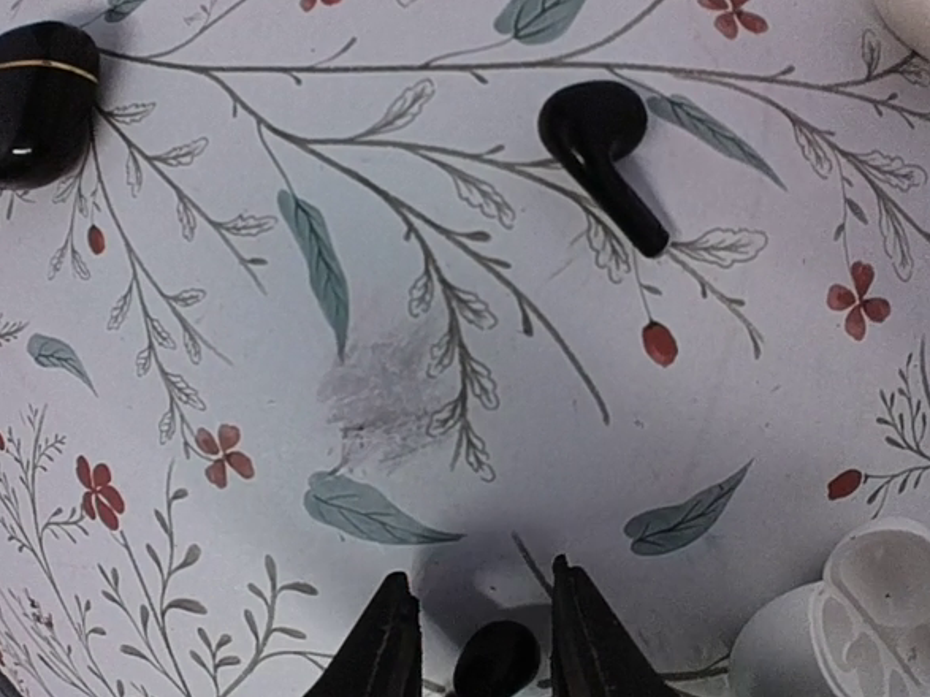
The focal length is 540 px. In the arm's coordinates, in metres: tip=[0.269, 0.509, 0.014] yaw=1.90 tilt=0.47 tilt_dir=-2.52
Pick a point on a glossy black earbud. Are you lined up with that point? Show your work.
Glossy black earbud: at (498, 664)
Where the gripper would land: (486, 586)
Offset right in the picture ≈ 0.003 m
Offset up in the picture ≈ -0.017 m
Picture right, in the arm's axes = (cos(yaw), sin(yaw)) = (cos(1.90), sin(1.90)) = (-0.323, 0.946)
Picture up, in the arm's axes = (-sin(yaw), cos(yaw)) = (-0.946, -0.323)
Move = offset right × picture right + offset up × picture up = 0.003 × (-0.323, 0.946) + (-0.017) × (-0.946, -0.323) = (0.015, 0.008) m
Target = tip + move = (0.269, 0.509) + (0.015, 0.008) = (0.284, 0.517) m
Distance to move = √(0.015² + 0.008²) = 0.017 m
Lined up (within 0.02 m)? 0.017 < 0.02, so yes
